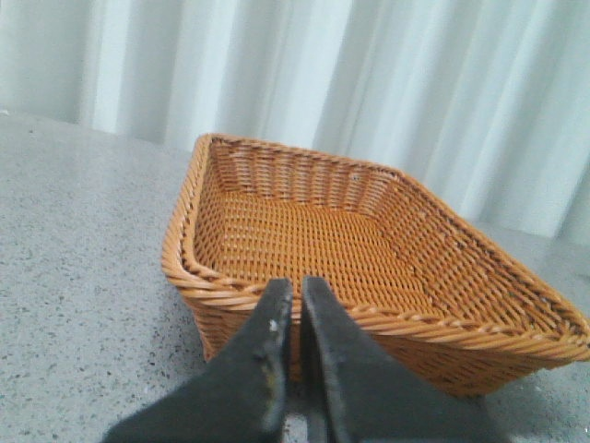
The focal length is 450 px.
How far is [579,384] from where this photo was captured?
1.055 feet

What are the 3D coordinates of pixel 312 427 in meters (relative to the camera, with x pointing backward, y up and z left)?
(-0.090, -0.044, -0.003)

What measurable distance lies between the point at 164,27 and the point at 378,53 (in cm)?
29.6

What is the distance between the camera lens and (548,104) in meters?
0.685

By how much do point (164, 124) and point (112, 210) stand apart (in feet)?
0.968

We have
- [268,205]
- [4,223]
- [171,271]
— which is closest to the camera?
[171,271]

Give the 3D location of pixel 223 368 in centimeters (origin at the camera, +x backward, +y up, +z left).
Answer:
(-6.9, -2.5, 1.1)

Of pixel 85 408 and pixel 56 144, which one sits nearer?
pixel 85 408

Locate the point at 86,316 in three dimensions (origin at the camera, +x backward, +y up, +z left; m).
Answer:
(-0.260, -0.064, 0.119)

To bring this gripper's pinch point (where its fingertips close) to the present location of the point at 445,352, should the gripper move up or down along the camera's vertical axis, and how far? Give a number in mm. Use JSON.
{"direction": "down", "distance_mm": 40}

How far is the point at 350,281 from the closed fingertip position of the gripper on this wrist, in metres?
0.244

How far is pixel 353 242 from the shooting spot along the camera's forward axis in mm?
432

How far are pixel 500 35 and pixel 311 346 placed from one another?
0.670 m

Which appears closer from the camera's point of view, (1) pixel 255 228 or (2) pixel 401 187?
(1) pixel 255 228

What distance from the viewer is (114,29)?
23.32 inches

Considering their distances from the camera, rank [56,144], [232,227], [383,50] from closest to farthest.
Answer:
[232,227] → [56,144] → [383,50]

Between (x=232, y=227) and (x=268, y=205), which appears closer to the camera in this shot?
(x=232, y=227)

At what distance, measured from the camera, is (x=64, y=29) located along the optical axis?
1.986 ft

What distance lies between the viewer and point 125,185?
0.463 m

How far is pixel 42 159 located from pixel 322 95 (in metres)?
0.351

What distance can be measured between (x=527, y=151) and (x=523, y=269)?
457 mm

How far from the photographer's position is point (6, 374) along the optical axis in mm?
210

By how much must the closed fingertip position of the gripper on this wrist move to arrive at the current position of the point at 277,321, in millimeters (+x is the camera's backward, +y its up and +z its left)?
(30, 11, 3)

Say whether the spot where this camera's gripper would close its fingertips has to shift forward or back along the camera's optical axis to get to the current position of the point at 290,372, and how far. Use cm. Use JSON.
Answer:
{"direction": "back", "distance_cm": 4.8}

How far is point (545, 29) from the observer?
0.613 m

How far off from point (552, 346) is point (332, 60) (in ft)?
1.556

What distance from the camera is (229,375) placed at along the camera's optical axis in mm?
67
